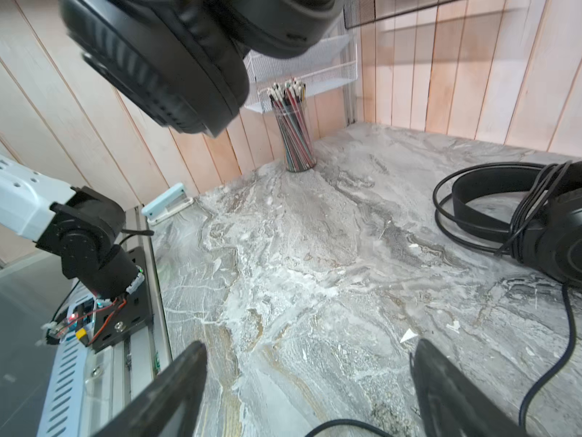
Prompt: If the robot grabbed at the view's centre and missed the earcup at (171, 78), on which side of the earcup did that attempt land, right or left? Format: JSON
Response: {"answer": "right"}

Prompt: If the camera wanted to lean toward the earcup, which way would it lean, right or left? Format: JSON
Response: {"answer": "left"}

